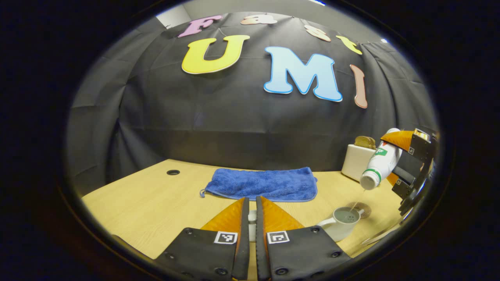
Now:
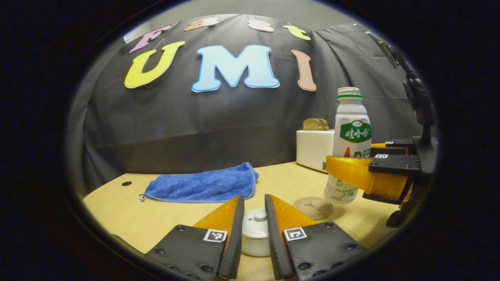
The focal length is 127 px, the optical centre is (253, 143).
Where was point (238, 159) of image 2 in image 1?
[294, 163]
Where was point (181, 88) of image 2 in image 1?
[250, 85]
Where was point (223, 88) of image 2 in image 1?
[293, 93]
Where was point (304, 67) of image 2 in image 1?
[360, 84]
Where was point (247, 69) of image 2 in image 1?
[316, 79]
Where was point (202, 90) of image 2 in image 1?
[275, 92]
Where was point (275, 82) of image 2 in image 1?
[338, 96]
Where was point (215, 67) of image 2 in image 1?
[286, 70]
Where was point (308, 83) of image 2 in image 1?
[362, 100]
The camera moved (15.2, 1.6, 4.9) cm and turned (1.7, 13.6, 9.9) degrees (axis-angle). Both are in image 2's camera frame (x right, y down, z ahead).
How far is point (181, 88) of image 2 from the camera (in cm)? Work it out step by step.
In image 1: (250, 85)
Lens distortion: too large to triangulate
Depth ≈ 46.9 cm
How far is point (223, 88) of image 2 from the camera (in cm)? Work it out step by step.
In image 1: (293, 93)
Lens distortion: too large to triangulate
Depth ≈ 51.6 cm
